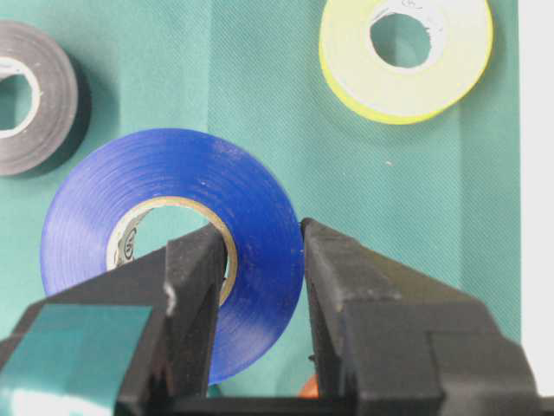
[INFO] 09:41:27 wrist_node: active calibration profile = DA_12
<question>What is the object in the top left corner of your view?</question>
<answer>A dark grey tape roll</answer>
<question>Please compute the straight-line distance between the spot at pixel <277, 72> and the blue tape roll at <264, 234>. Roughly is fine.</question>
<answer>Approximately 5 inches</answer>
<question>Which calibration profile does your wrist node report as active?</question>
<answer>DA_12</answer>
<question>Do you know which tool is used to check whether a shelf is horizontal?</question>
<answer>A spirit level</answer>
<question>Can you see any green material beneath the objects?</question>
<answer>Yes, there is green material under them.</answer>
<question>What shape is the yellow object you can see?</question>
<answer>It is a round ring with a hole in the middle.</answer>
